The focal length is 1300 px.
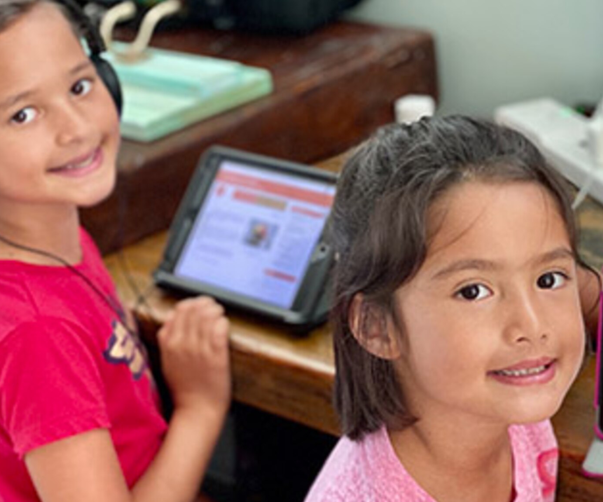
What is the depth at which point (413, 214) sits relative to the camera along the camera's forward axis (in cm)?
96

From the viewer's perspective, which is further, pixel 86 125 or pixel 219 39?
pixel 219 39

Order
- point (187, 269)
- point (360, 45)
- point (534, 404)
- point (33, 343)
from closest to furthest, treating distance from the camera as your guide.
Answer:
point (534, 404)
point (33, 343)
point (187, 269)
point (360, 45)

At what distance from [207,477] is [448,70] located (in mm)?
695

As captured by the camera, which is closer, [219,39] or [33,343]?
[33,343]

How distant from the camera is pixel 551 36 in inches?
70.2

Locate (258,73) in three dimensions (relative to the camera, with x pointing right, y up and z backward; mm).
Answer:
(-57, 236, -1716)

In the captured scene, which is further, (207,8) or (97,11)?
(207,8)

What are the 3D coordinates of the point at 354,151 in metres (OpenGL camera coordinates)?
(0.04, 0.08, -1.05)

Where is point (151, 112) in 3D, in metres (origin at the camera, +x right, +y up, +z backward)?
(-0.19, 0.17, -1.61)

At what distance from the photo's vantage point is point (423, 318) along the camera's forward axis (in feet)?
3.21

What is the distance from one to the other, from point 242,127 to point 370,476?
0.69 metres

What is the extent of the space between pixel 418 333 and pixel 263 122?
739 mm

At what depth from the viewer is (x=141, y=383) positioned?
53.7 inches

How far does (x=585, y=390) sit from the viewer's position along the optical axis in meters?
1.18

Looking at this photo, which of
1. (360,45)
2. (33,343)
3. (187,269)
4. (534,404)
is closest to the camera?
(534,404)

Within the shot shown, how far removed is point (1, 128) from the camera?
49.6 inches

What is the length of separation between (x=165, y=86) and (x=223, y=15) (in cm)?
25

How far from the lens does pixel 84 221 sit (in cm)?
150

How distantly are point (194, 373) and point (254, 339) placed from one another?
76mm

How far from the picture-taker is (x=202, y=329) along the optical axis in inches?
54.0

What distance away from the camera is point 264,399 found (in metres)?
1.34

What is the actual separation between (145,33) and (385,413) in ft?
3.10
